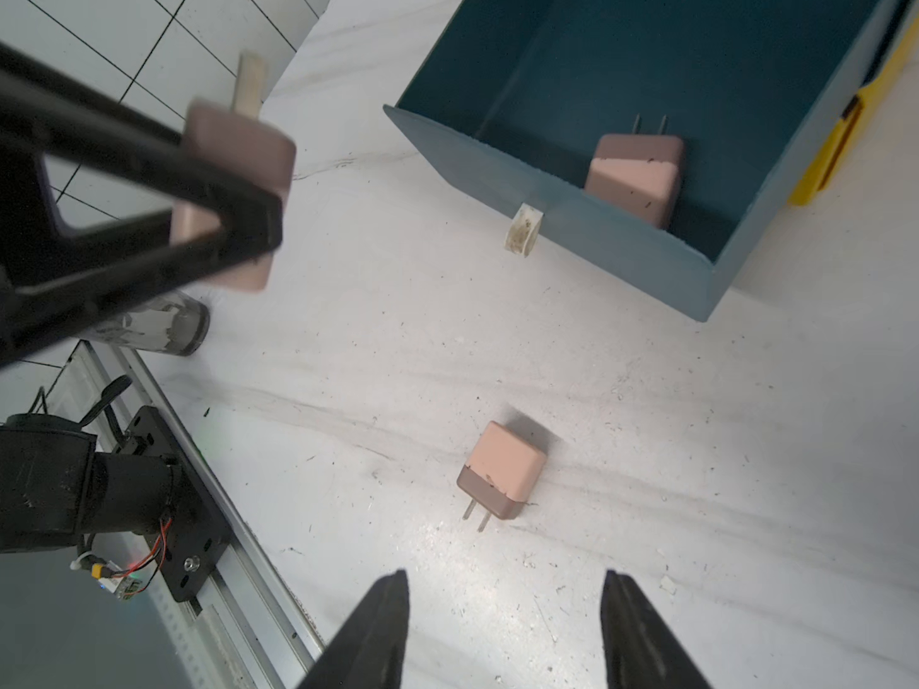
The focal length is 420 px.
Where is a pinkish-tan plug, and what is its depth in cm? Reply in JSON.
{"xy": [501, 473], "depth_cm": 26.4}
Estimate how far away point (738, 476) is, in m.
0.237
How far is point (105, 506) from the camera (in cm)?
33.8
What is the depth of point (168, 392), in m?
0.458
